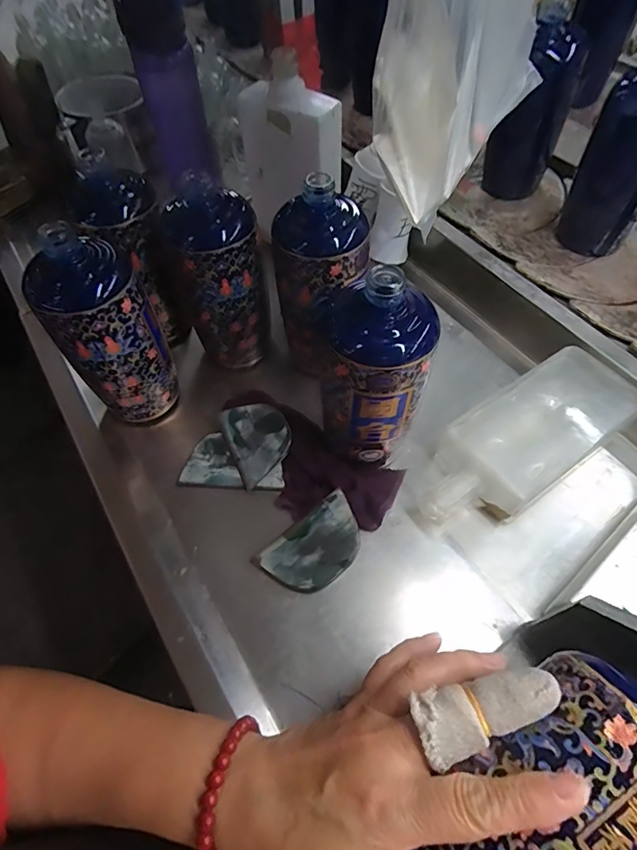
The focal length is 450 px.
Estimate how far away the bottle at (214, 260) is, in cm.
43.5
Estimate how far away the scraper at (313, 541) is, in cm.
37.3
